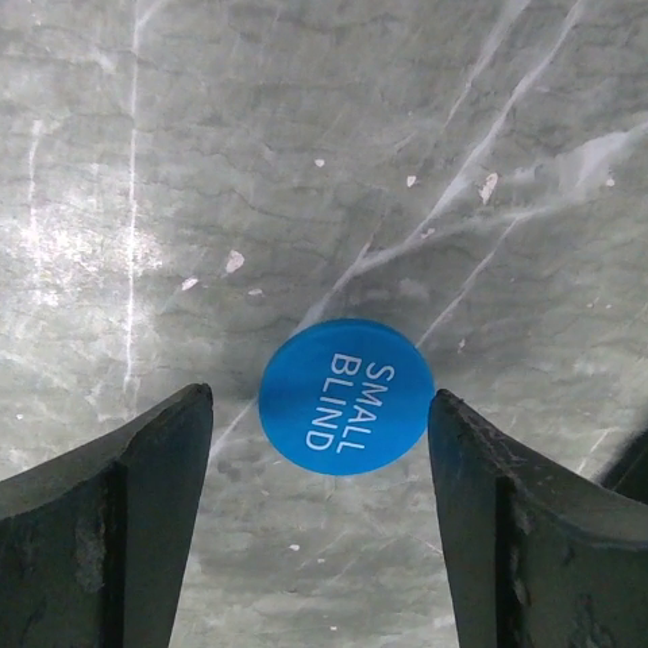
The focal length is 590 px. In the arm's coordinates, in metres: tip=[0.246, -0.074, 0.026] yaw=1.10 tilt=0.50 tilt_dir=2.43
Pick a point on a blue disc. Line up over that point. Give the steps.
Blue disc: pixel (348, 381)
Going straight down, the gripper lands at: (316, 390)
Offset right in the picture ≈ 0.009 m
Offset up in the picture ≈ 0.002 m
Picture right, in the arm's axes = (cos(yaw), sin(yaw)) = (cos(1.10), sin(1.10)) = (0.454, 0.891)
Picture up, in the arm's axes = (-sin(yaw), cos(yaw)) = (-0.891, 0.454)
Move = offset right × picture right + offset up × picture up = 0.009 × (0.454, 0.891) + 0.002 × (-0.891, 0.454) = (0.002, 0.009) m
New position = tip + move = (0.246, -0.074) + (0.002, 0.009) = (0.248, -0.065) m
Distance to move = √(0.002² + 0.009²) = 0.009 m
Lined up before moving (within 0.02 m)? 0.009 < 0.02, so yes
